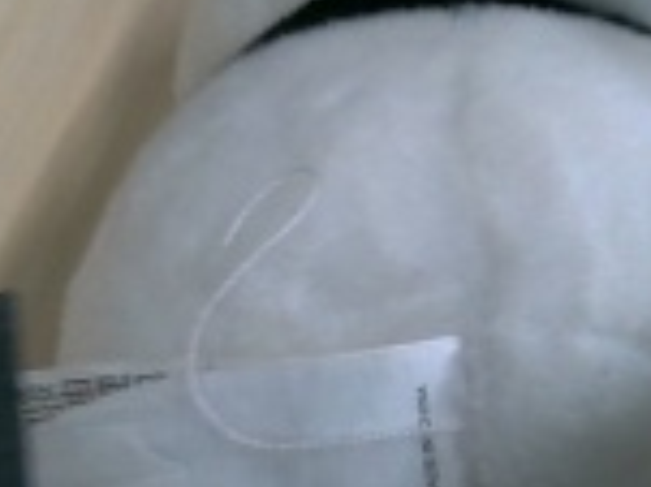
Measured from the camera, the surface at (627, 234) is 0.128 meters away.
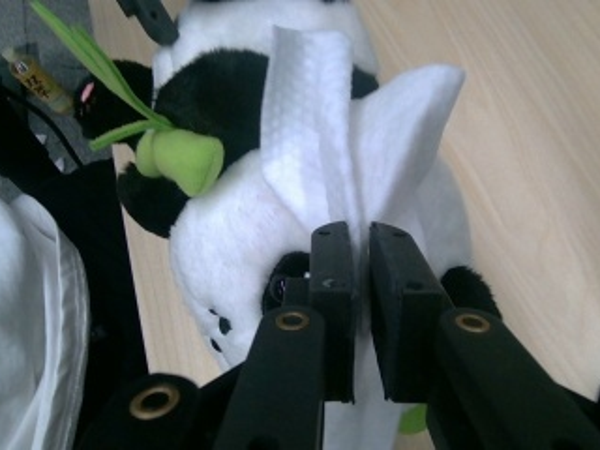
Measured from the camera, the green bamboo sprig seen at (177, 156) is 0.146 meters away.
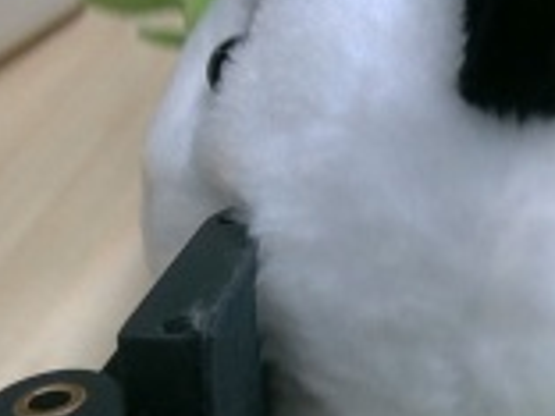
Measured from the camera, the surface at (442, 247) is 0.081 meters away.
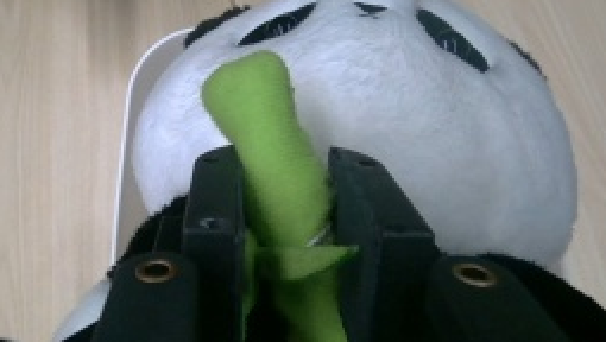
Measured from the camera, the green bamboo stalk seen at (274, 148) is 0.100 meters away.
